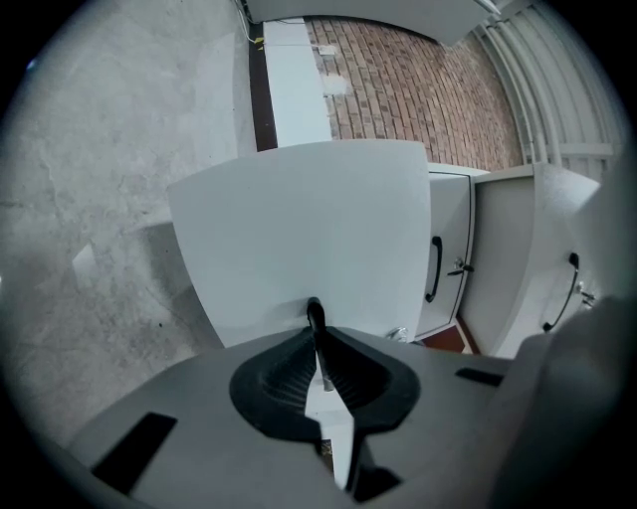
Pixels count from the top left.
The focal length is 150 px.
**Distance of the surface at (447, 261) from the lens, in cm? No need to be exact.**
It's about 21 centimetres away.

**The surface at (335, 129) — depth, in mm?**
Maybe 616 millimetres.

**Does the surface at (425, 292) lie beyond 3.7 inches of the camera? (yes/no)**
yes

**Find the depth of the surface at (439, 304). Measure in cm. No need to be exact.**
23 centimetres, roughly.

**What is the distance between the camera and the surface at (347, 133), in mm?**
Estimated at 624 millimetres.

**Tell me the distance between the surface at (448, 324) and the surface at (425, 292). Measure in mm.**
It's about 148 millimetres.

